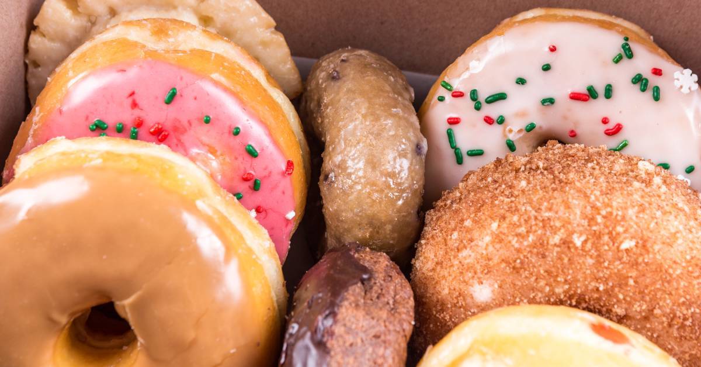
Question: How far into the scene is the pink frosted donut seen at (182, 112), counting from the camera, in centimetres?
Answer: 27.0

